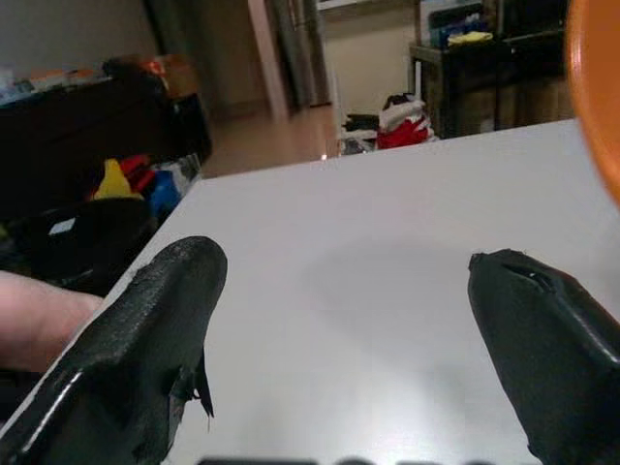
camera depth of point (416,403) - 0.233 meters
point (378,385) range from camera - 0.248 meters
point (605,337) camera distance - 0.063 meters
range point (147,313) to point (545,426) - 0.073 meters
